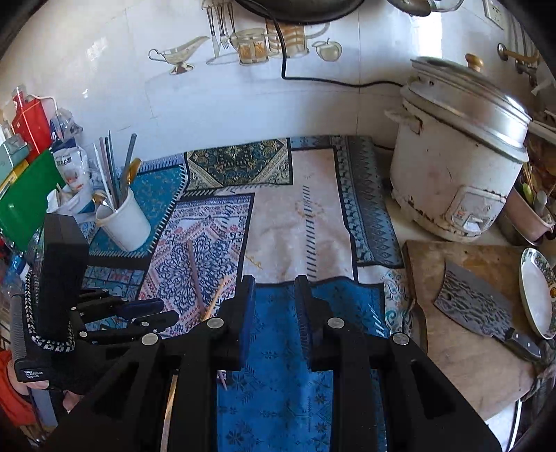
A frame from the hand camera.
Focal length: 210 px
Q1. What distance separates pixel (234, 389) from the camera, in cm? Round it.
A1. 19 cm

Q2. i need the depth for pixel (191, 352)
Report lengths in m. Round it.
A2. 0.06 m

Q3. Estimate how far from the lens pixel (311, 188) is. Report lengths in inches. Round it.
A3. 16 in

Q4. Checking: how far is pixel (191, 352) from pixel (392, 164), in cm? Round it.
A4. 42 cm

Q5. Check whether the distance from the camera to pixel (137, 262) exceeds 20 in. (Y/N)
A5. N

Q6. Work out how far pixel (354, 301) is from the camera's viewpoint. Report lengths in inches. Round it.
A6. 9 in

